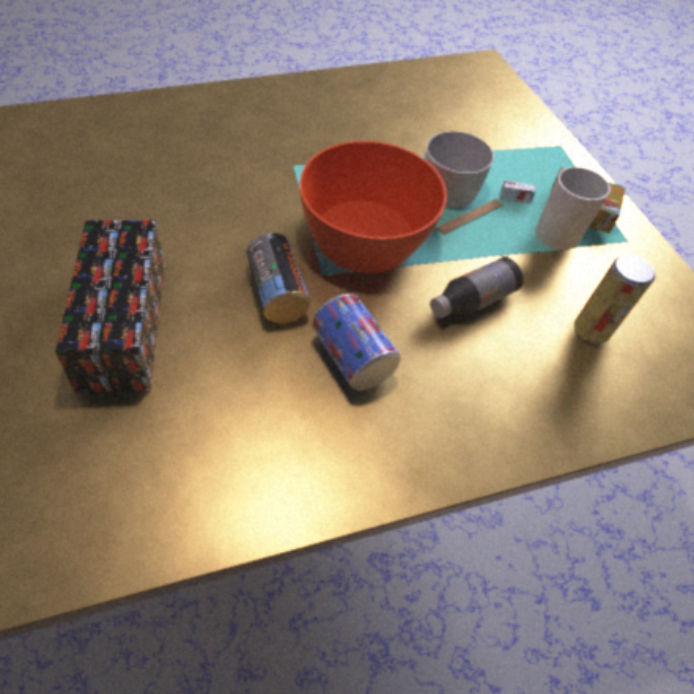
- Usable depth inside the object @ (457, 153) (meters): 0.08 metres
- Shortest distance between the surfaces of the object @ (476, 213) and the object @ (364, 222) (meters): 0.04 metres
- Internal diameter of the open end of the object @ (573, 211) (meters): 0.07 metres
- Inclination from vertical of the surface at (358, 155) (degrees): 9°
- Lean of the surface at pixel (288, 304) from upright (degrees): 1°
